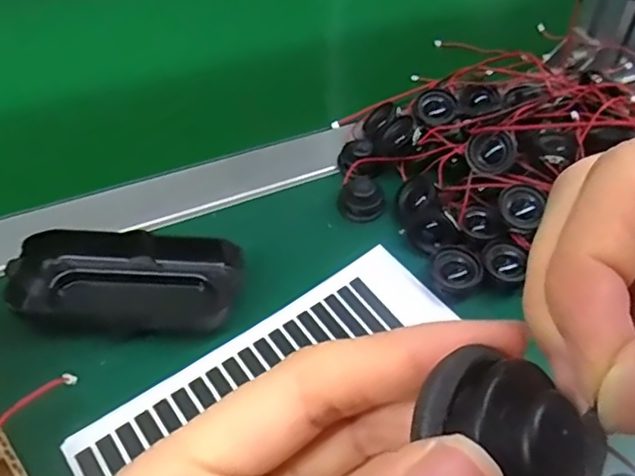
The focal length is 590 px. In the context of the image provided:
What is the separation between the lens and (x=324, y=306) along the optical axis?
322 mm

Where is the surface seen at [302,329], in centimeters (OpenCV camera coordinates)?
(-0.7, 4.8, 31.3)

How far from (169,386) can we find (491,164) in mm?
226

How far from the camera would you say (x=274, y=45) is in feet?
2.85

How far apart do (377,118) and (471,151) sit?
0.08 m

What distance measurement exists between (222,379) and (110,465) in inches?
2.29

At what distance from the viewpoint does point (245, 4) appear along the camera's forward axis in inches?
32.60

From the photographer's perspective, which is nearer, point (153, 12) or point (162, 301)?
point (162, 301)

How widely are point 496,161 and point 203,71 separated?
24.42 inches

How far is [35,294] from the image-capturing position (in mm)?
322

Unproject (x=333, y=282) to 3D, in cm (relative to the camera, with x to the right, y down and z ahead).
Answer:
(0.9, 2.5, 33.3)

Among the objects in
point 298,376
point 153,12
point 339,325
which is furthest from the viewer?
point 153,12

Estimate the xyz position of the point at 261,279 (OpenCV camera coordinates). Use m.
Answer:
(-0.031, 0.023, 0.335)

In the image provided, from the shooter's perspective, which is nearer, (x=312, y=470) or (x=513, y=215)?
(x=312, y=470)

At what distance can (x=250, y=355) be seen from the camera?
30.3 cm

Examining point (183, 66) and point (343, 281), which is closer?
point (343, 281)

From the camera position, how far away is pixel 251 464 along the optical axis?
4.32 inches

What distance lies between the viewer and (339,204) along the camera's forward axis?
374 millimetres

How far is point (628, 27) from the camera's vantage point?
42.9cm

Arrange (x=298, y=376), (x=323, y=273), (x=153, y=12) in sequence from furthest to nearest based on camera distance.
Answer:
(x=153, y=12) → (x=323, y=273) → (x=298, y=376)

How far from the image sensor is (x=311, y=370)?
11.2cm

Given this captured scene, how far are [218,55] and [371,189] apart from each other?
588 mm

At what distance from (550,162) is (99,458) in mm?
288
